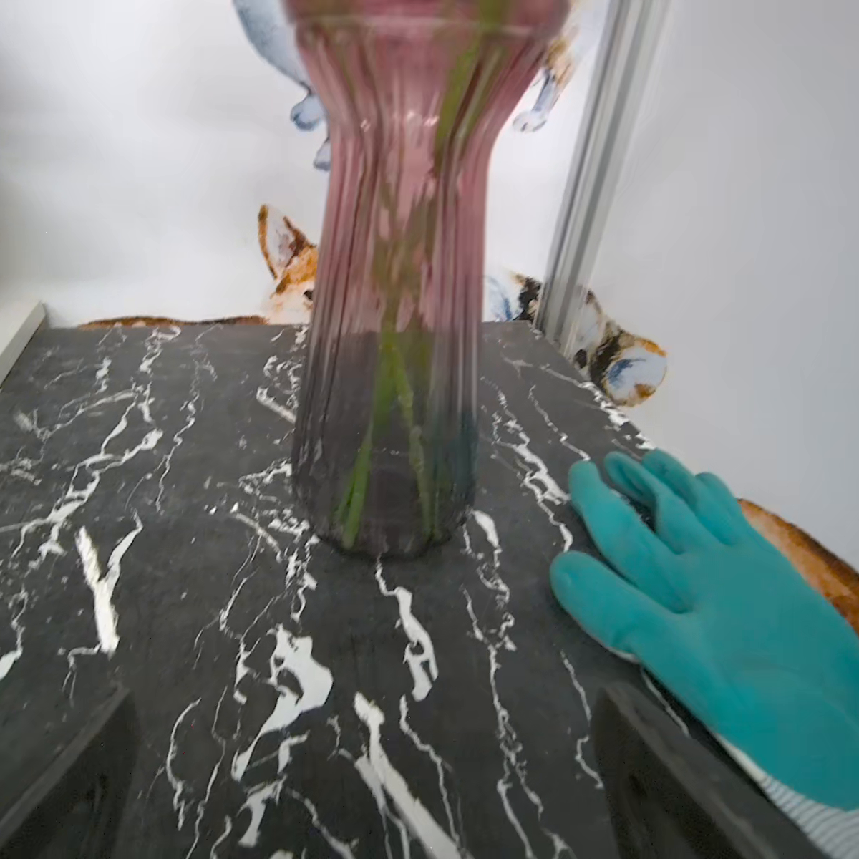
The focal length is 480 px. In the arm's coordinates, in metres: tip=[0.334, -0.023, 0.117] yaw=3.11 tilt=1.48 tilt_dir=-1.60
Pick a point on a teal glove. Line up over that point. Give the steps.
Teal glove: at (741, 633)
Spot straight below the gripper: below the picture
Error right in the picture ≈ 0.164 m
Error up in the picture ≈ 0.083 m
Picture right, in the arm's axes = (cos(yaw), sin(yaw)) = (cos(3.11), sin(3.11)) = (-1.000, 0.032)
Picture up, in the arm's axes = (-sin(yaw), cos(yaw)) = (-0.032, -1.000)
Move = error right × picture right + error up × picture up = 0.164 × (-1.000, 0.032) + 0.083 × (-0.032, -1.000) = (-0.167, -0.078) m
Goal = tip + move = (0.334, -0.023) + (-0.167, -0.078) = (0.167, -0.101) m
Distance to move = √((-0.167)² + (-0.078)²) = 0.184 m
Lined up already (within 0.02 m)? 0.184 ≥ 0.02, so no
